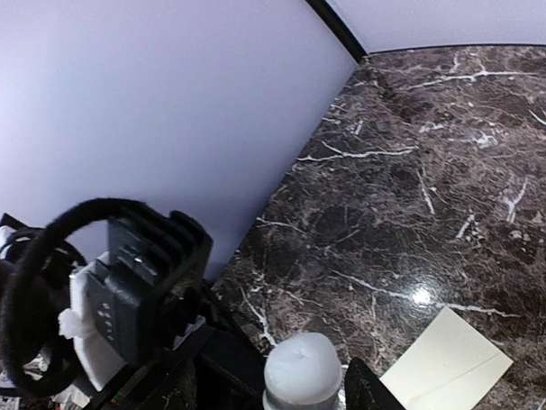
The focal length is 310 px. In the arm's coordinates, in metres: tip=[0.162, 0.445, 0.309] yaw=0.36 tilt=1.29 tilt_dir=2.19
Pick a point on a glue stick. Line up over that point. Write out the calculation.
Glue stick: at (302, 374)
Spot straight below the gripper: (448, 403)
Gap right in the picture ≈ 0.023 m (measured parallel to the ground, though from here the point appears left of the landing spot)
Gap up in the picture ≈ -0.007 m (measured parallel to the ground, though from here the point appears above the landing spot)
Picture right, in the arm's axes = (cos(yaw), sin(yaw)) = (cos(0.36), sin(0.36)) = (0.936, 0.352)
Picture up, in the arm's axes = (-sin(yaw), cos(yaw)) = (-0.352, 0.936)
Move = gap right · picture right + gap up · picture up = 0.023 · (0.936, 0.352) + (-0.007) · (-0.352, 0.936) = (0.024, 0.002) m
New position = tip + move = (0.162, 0.445) + (0.024, 0.002) = (0.186, 0.447) m
Distance to move = √(0.024² + 0.002²) = 0.024 m
Lined up before the move (within 0.02 m)? 0.024 ≥ 0.02, so no
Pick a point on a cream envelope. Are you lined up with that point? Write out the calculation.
Cream envelope: at (452, 365)
Spot straight below the gripper: (448, 403)
Gap right in the picture ≈ 0.013 m
Gap up in the picture ≈ 0.041 m
Picture right, in the arm's axes = (cos(yaw), sin(yaw)) = (cos(0.36), sin(0.36)) = (0.936, 0.352)
Picture up, in the arm's axes = (-sin(yaw), cos(yaw)) = (-0.352, 0.936)
Move = gap right · picture right + gap up · picture up = 0.013 · (0.936, 0.352) + 0.041 · (-0.352, 0.936) = (-0.002, 0.043) m
New position = tip + move = (0.162, 0.445) + (-0.002, 0.043) = (0.160, 0.488) m
Distance to move = √((-0.002)² + 0.043²) = 0.043 m
Lined up (within 0.02 m)? 0.043 ≥ 0.02, so no
